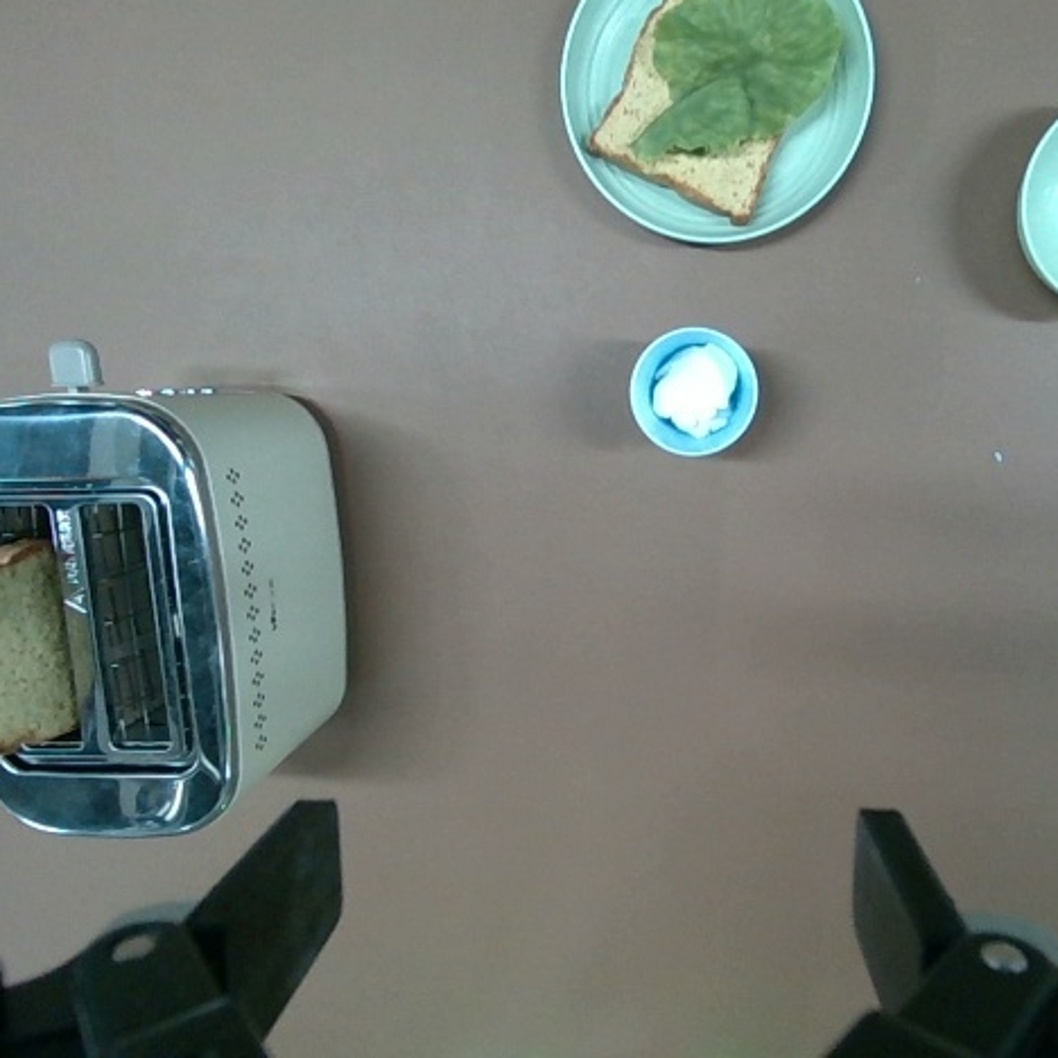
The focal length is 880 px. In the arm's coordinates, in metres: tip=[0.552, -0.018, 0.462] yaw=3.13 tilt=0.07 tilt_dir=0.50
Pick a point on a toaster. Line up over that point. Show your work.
Toaster: pixel (181, 503)
Spot straight below the gripper: (681, 531)
Error right in the image ~ -0.257 m
Error up in the image ~ 0.041 m
Image right, in the arm's axes = (cos(yaw), sin(yaw)) = (cos(3.13), sin(3.13)) = (-1.000, 0.012)
Image up, in the arm's axes = (-sin(yaw), cos(yaw)) = (-0.012, -1.000)
Move = error right * image right + error up * image up = -0.257 * (-1.000, 0.012) + 0.041 * (-0.012, -1.000) = (0.257, -0.044) m
New position = tip + move = (0.552, -0.018) + (0.257, -0.044) = (0.809, -0.062) m
Distance to move = sqrt(0.257**2 + (-0.044)**2) = 0.261 m
Lined up to begin with (within 0.02 m)? 0.261 >= 0.02, so no
